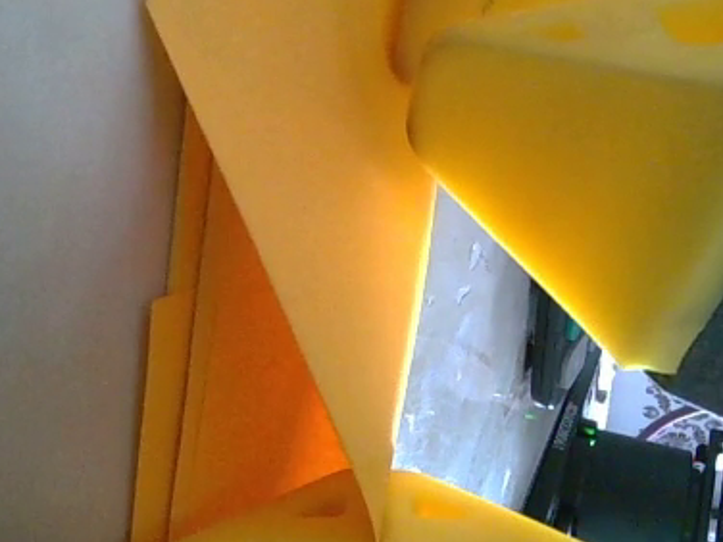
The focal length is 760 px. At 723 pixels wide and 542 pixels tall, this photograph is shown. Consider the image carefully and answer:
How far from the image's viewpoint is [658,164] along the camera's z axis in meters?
0.07

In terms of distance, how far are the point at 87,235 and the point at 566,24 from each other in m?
0.05

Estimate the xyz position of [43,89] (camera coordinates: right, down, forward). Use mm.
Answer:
(-24, -14, 56)

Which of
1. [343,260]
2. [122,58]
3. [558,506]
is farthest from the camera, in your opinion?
[558,506]

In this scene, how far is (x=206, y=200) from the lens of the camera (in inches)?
3.00

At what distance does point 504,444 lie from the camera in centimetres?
26.3

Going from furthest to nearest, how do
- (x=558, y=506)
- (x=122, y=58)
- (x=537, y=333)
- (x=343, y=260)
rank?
(x=558, y=506)
(x=537, y=333)
(x=343, y=260)
(x=122, y=58)

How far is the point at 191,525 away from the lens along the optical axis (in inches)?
3.29

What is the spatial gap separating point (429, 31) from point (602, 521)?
0.34 m

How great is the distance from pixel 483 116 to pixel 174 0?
3.2 cm

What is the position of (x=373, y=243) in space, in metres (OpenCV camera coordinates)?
(0.002, -0.003, 0.091)

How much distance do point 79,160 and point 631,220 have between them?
0.05 metres

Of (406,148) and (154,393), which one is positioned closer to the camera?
(154,393)

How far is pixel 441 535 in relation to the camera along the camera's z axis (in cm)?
7.5

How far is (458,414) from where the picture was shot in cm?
19.4

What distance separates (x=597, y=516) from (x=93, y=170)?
1.196 feet

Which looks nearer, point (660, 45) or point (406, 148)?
point (660, 45)

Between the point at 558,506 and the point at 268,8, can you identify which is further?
the point at 558,506

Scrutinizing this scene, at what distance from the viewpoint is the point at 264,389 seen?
0.295 ft

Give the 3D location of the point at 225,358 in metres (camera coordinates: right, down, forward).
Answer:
(-0.015, 0.009, 0.083)

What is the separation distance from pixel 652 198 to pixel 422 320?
87 millimetres

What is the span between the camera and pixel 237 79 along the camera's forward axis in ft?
0.24

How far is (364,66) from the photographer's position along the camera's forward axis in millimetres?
90
